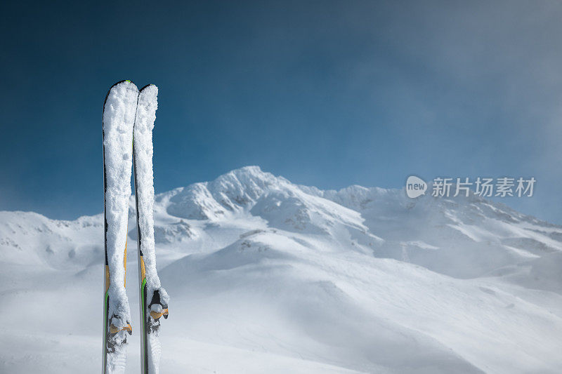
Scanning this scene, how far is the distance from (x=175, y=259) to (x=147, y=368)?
4666cm

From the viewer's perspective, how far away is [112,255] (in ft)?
15.1

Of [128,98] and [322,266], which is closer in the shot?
[128,98]

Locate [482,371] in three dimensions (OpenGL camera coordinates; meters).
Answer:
(8.69, -7.98, -12.68)

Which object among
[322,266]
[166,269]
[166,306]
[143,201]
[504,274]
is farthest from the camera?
[504,274]

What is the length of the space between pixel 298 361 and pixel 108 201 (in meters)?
8.86

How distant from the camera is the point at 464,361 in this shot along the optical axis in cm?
1327

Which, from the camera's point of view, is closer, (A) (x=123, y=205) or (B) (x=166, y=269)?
(A) (x=123, y=205)

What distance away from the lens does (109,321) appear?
4250 mm

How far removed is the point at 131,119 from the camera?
16.8 ft

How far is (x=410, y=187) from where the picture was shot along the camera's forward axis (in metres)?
45.2

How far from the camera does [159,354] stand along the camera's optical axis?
484 cm

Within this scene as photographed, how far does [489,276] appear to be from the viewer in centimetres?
5053

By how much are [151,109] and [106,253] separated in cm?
272

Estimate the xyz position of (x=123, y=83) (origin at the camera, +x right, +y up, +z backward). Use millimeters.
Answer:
(-2766, 1823, -5148)

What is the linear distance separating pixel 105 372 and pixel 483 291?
124 ft

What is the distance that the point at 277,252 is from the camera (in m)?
35.8

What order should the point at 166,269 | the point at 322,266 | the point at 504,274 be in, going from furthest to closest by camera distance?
the point at 504,274 > the point at 166,269 > the point at 322,266

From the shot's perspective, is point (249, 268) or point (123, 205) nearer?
point (123, 205)

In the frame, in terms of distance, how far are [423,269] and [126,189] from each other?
134 ft

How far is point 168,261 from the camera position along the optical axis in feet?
152

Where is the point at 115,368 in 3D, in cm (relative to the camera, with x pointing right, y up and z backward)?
(-251, -275, -446)

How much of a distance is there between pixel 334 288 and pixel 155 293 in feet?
69.5
